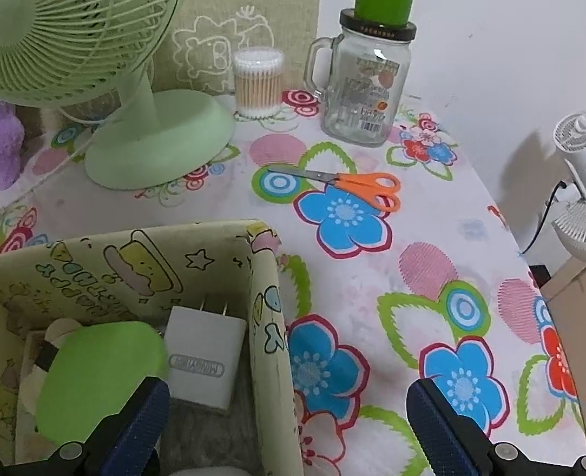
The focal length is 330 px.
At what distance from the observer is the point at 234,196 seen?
11.58 inches

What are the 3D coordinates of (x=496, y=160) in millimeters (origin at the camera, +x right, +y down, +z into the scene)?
(420, -178, 592)

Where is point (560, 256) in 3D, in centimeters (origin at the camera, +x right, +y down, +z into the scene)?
(102.2, 1.9, 97.7)

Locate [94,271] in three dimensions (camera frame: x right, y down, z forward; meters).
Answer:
(-0.103, 0.014, 0.151)

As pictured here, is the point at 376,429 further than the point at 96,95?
No

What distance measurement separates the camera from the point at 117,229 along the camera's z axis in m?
0.269

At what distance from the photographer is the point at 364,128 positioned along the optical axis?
32.9 cm

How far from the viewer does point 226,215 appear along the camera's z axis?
0.281 meters

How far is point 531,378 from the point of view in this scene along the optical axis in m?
0.201

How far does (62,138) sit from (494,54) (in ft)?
2.120

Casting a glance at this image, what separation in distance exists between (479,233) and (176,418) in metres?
0.299

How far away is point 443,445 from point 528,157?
2.435 feet

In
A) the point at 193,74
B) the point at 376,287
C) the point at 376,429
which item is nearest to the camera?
the point at 376,429

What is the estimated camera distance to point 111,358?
5.34 inches

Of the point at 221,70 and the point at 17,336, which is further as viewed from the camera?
the point at 221,70

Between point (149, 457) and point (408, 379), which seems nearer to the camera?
point (149, 457)

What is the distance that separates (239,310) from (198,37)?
0.351m

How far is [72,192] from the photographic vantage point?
299 millimetres

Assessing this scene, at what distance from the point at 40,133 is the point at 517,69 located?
75.6 cm

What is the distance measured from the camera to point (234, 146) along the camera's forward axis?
0.340m

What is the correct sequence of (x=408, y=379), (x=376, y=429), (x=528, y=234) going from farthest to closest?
1. (x=528, y=234)
2. (x=408, y=379)
3. (x=376, y=429)

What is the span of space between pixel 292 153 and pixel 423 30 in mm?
283

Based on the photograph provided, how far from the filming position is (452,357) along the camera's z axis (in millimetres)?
211
